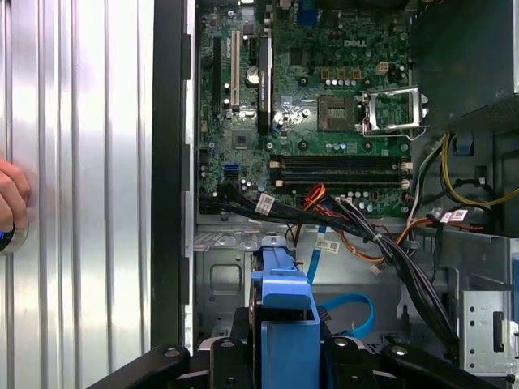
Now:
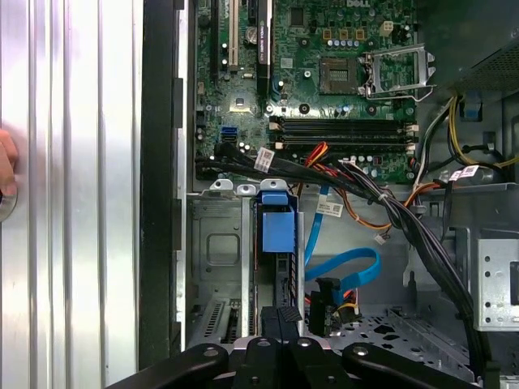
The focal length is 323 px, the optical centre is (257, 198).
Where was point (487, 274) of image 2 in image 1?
[472, 323]
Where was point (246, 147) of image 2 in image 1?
[248, 183]
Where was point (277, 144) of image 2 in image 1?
[277, 182]
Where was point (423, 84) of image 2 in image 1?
[417, 125]
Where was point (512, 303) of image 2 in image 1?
[495, 350]
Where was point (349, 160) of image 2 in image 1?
[346, 197]
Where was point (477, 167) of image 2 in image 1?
[466, 211]
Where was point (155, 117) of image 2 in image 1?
[164, 182]
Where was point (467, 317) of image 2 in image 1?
[454, 358]
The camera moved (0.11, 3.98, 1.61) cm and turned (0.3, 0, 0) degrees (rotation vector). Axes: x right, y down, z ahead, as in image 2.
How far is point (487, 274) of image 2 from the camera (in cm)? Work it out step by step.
Same point in image 1: (472, 323)
Lens distortion: small
Corrected for the turn = (472, 323) rotated by (-0.3, 0, 0) degrees = (472, 325)
Parallax in y = 325 − 274 = 51 px
Pixels from centre = 325 − 198 = 127 px
Depth = (focal length × move down − pixels from centre × move ahead) / parallax = (323 × 3.98 − 127 × 1.61) / 51 = (1285.54 − 204.47) / 51 = 1081.07 / 51 = 21.2 cm
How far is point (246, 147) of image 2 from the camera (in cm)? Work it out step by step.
Same point in image 1: (248, 183)
Lens distortion: small
Corrected for the turn = (248, 183) rotated by (-0.3, 0, 0) degrees = (248, 185)
Parallax in y = 185 − 147 = 38 px
Pixels from centre = 185 − 198 = -13 px
Depth = (focal length × move down − pixels from centre × move ahead) / parallax = (323 × 3.98 − (-13) × 1.61) / 38 = (1285.54 − (-20.93)) / 38 = 1306.47 / 38 = 34.4 cm
